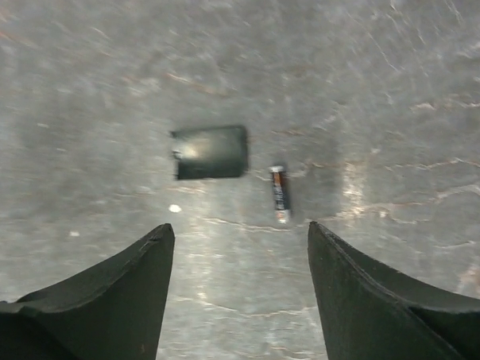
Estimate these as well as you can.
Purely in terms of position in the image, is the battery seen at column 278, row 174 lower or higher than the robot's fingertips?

Higher.

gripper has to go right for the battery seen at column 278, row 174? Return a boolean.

true

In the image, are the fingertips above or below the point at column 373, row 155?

Below.

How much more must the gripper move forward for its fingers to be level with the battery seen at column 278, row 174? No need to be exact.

Approx. 4 in.

